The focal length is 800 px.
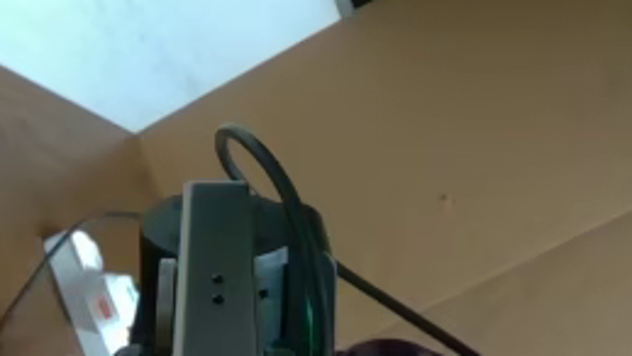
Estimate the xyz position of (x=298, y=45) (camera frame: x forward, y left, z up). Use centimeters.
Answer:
(112.9, 2.6, 19.1)

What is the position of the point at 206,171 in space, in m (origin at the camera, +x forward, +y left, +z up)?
(1.134, 0.160, 0.010)

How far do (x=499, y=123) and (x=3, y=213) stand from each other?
639mm

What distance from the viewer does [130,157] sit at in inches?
43.43

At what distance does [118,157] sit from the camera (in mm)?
1055

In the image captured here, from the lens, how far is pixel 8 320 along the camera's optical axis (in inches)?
23.81

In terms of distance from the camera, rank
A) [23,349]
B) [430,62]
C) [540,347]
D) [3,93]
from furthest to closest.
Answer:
[430,62] > [540,347] > [3,93] > [23,349]

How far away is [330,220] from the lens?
1.08 m

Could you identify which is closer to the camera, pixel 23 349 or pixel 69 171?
pixel 23 349

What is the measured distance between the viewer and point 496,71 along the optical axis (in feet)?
3.48

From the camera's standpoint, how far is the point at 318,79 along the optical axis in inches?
43.83

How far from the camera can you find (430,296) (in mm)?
1040

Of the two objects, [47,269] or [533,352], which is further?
[533,352]

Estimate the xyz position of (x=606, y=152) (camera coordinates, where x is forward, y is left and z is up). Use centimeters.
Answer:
(102.2, -35.4, 3.4)

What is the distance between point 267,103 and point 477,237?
0.34 meters

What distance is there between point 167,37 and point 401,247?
40.3 cm

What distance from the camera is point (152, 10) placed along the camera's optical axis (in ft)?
2.85

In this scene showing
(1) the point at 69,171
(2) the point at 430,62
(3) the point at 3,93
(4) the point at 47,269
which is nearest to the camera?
(4) the point at 47,269

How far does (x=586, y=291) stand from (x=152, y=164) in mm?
602

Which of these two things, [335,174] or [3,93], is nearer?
[3,93]

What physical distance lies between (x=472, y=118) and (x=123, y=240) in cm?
47.4

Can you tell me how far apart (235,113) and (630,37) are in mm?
529

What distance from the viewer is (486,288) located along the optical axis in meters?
1.03
